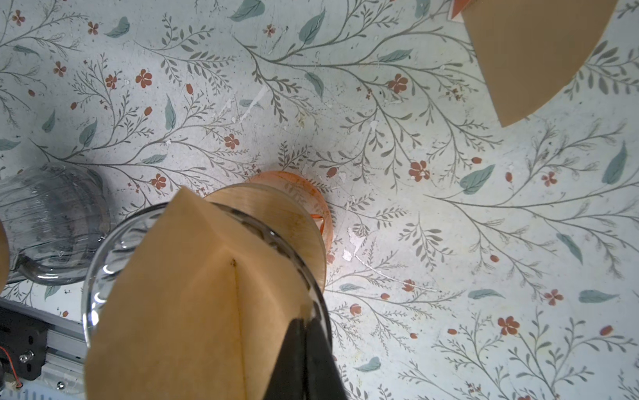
Taking depth into account, what's the distance between point (215, 117) and point (426, 64) in millimetres? Answer: approximately 200mm
Looking at this photo, what's the depth of point (246, 125) in millimetres? Answer: approximately 248mm
How long would a straight line from point (475, 67) to point (92, 51) be in millimetres? Answer: approximately 363mm
